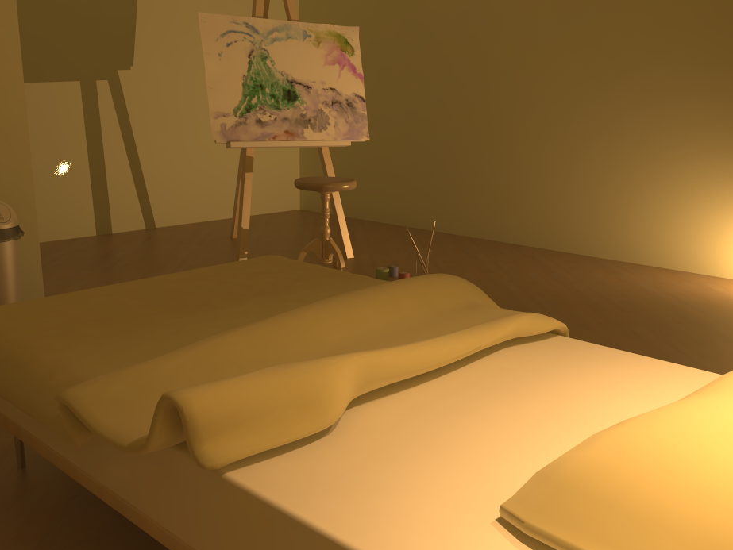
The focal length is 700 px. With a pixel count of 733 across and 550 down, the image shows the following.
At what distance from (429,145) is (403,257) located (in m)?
1.29

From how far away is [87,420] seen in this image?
121 centimetres

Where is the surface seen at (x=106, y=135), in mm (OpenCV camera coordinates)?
(-1853, -998, 5073)

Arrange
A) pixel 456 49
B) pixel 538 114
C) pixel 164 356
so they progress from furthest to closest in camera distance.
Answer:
pixel 456 49 > pixel 538 114 > pixel 164 356

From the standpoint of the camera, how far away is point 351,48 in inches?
176

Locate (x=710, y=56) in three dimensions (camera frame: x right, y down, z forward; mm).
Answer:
(1986, -1261, 4037)

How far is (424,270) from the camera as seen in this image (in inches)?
158

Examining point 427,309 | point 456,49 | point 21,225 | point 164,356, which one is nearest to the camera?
point 164,356

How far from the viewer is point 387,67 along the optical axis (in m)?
5.62

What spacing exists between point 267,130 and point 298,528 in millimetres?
3396

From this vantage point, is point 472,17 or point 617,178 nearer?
point 617,178

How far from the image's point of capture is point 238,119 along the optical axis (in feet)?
13.3

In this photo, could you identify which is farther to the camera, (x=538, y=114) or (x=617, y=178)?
(x=538, y=114)

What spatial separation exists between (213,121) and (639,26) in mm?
2627

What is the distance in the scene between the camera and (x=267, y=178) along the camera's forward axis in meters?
6.23

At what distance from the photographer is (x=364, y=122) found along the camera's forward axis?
14.8 feet

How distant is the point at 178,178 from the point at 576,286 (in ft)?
10.6

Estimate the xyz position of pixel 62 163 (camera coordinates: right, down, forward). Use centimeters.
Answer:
(-208, -76, 487)

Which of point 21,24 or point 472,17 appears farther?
point 472,17

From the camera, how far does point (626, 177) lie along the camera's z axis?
4.48 m

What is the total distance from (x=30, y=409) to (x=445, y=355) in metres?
0.85

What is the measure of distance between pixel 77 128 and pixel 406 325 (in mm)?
3941

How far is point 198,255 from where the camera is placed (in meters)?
4.54
